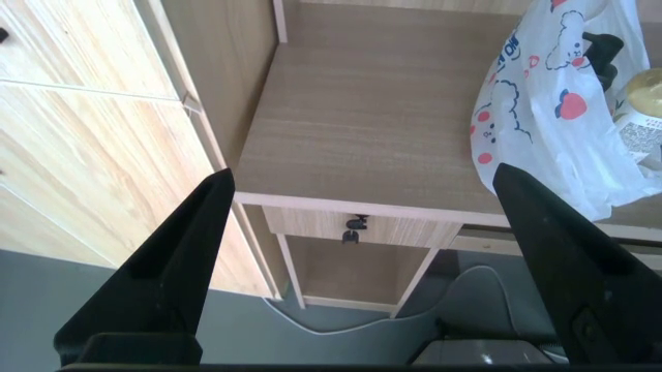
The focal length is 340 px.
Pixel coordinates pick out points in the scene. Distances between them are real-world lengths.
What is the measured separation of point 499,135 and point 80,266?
1318 mm

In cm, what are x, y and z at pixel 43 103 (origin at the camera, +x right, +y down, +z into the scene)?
(-34.8, -11.4, 42.3)

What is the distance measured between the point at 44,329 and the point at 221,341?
54.1cm

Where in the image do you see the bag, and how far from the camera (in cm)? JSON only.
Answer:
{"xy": [559, 104], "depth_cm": 35.1}

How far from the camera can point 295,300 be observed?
3.588 ft

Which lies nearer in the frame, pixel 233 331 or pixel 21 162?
pixel 21 162

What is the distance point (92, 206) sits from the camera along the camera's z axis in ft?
2.145

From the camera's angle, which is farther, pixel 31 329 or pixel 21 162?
pixel 31 329

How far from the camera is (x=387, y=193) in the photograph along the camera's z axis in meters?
0.448

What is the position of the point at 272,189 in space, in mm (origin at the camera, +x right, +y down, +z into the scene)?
(-72, -8, 452)

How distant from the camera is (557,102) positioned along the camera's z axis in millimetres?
352

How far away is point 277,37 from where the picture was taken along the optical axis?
0.630 metres

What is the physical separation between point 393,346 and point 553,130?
832 mm

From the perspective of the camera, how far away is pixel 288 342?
1.022 m

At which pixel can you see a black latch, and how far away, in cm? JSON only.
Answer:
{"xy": [355, 224], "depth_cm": 47.9}

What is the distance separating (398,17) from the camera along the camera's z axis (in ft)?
2.240

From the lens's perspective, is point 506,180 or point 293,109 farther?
point 293,109

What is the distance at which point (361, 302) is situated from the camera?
0.977 meters

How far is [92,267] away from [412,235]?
3.707 ft
